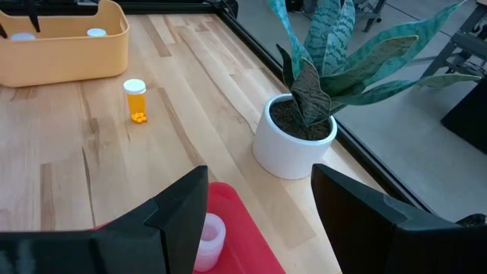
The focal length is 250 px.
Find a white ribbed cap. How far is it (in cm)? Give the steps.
Pixel: (134, 84)
Opposite edges: (124, 87), (145, 87)
Size in the image = 145 - 124 = 21 px
Actual size ~ 2.6 cm
Depth = focal length * actual size / size in the image = 250 * 2.6 / 21 = 31.0 cm
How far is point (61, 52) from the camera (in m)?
0.342
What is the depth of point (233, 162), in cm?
33.8
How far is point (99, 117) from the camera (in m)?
0.348
